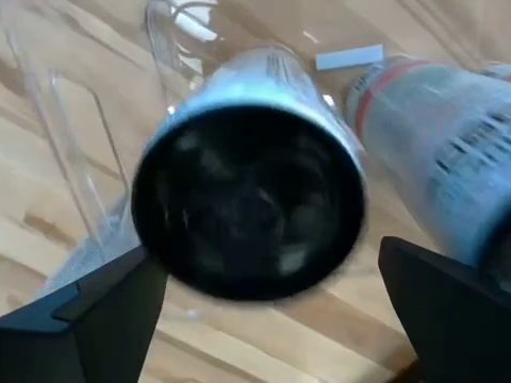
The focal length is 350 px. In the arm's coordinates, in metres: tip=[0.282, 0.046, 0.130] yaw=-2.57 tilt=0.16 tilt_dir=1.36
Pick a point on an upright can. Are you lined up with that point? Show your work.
Upright can: pixel (248, 202)
Where the gripper would land: (280, 250)
Error right in the picture ~ -0.008 m
Error up in the picture ~ 0.025 m
Picture right, in the arm's axes = (cos(yaw), sin(yaw)) = (cos(-2.57), sin(-2.57)) = (-0.841, -0.541)
Picture up, in the arm's axes = (-sin(yaw), cos(yaw)) = (0.541, -0.841)
Move = error right * picture right + error up * picture up = -0.008 * (-0.841, -0.541) + 0.025 * (0.541, -0.841) = (0.020, -0.017) m
New position = tip + move = (0.282, 0.046) + (0.020, -0.017) = (0.302, 0.029) m
Distance to move = sqrt(0.020**2 + (-0.017)**2) = 0.026 m
Lined up (within 0.02 m)? 0.026 >= 0.02, so no
